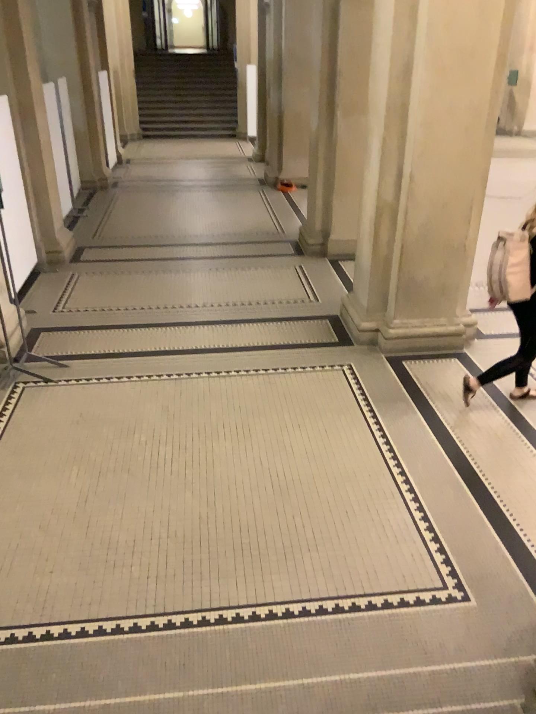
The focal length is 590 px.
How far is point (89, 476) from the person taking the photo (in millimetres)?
3697

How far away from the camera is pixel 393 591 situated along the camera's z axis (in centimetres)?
292

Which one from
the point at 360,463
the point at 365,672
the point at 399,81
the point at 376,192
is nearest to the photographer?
the point at 365,672

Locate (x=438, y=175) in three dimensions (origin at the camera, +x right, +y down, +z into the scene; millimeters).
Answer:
(1339, -1357, 4637)

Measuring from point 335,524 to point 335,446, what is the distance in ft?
2.41

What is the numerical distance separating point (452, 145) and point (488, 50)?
668 mm

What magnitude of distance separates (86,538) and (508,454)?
8.55ft

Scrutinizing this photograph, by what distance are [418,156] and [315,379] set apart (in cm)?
191

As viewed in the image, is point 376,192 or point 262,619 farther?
point 376,192

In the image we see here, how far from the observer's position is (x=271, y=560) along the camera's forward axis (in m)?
3.08

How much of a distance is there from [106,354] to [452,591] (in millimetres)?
3223

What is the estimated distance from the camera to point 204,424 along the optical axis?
4203 millimetres

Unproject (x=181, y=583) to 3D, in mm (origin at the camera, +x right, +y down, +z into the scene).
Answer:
(-425, 1164, 2953)

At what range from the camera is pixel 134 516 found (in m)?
3.38

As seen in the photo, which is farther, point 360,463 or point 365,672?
point 360,463

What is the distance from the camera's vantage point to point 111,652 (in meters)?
2.61

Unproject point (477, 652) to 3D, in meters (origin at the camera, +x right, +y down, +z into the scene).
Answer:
(0.92, 1.33, 2.60)

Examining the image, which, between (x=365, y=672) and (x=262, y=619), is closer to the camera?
(x=365, y=672)

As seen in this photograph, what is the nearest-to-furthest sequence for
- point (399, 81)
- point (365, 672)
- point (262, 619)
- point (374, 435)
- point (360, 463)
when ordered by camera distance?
point (365, 672), point (262, 619), point (360, 463), point (374, 435), point (399, 81)

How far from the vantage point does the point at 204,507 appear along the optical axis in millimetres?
3447

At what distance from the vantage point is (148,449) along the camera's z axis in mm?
3955

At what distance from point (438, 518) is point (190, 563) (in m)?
1.40

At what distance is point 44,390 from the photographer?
4.55 metres
